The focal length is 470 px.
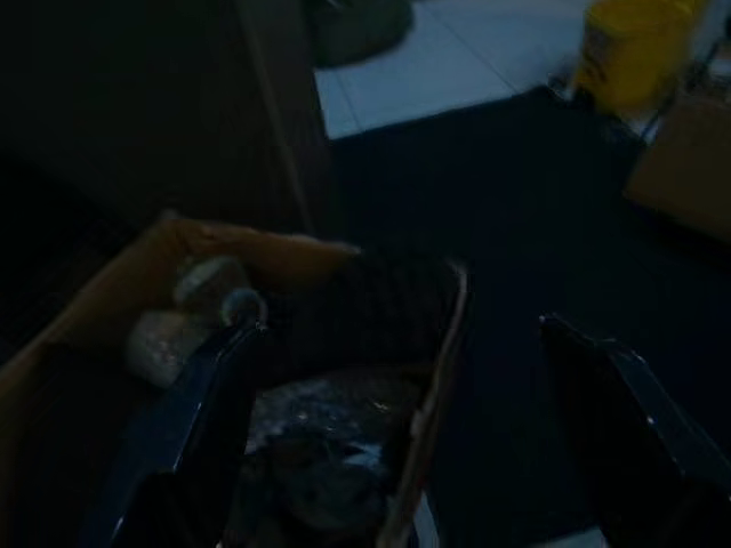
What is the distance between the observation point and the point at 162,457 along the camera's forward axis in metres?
0.066

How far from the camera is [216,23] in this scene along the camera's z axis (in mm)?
429

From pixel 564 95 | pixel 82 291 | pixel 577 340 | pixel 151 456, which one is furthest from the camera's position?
pixel 564 95

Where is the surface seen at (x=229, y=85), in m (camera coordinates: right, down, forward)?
(-0.146, -0.191, 0.475)

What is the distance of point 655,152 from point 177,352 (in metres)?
1.075

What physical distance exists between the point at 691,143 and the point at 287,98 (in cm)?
90.5

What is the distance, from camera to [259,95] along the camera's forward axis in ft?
1.614

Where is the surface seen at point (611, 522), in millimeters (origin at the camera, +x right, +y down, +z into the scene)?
(41, 43, 81)

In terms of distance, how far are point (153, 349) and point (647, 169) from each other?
1.090 metres

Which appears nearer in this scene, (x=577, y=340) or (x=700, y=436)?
(x=700, y=436)

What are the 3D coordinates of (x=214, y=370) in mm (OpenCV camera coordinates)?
(-28, 17, 82)

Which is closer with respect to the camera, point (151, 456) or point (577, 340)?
point (151, 456)

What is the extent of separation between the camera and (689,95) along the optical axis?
96.7cm

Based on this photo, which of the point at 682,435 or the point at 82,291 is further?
the point at 82,291

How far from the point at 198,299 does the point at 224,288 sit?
0.089ft

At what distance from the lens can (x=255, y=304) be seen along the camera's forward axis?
45.7 centimetres

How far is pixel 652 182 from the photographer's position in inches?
42.09

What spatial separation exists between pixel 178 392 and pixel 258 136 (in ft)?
1.606

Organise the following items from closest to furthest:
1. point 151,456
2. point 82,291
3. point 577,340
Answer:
point 151,456 → point 577,340 → point 82,291

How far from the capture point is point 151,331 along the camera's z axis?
43.7 centimetres

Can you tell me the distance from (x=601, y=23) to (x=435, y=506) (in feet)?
4.379

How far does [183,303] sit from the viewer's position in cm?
45.5

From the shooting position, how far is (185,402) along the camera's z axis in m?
0.075
